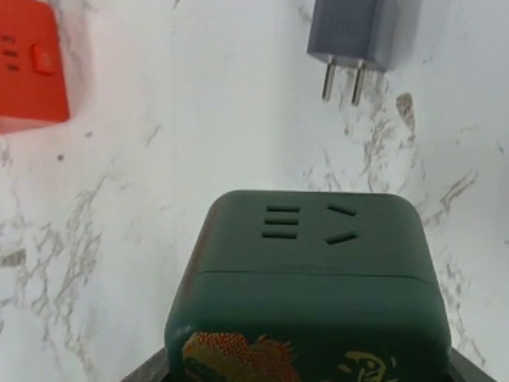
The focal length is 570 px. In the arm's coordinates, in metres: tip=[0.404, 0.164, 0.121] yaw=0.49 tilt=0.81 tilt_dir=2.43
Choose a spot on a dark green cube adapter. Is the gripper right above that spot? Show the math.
Dark green cube adapter: at (307, 330)
Where the gripper would land: (308, 352)
Gap right in the image ≈ 0.015 m
Gap up in the image ≈ 0.015 m
Image right, in the arm's axes = (cos(yaw), sin(yaw)) = (cos(0.49), sin(0.49)) = (0.882, 0.471)
Image up, in the arm's axes = (-sin(yaw), cos(yaw)) = (-0.471, 0.882)
Move = gap right · image right + gap up · image up = 0.015 · (0.882, 0.471) + 0.015 · (-0.471, 0.882) = (0.006, 0.020) m
New position = tip + move = (0.404, 0.164) + (0.006, 0.020) = (0.410, 0.184) m
Length of the move = √(0.006² + 0.020²) = 0.021 m
Lined up (within 0.02 m)? 0.021 ≥ 0.02, so no
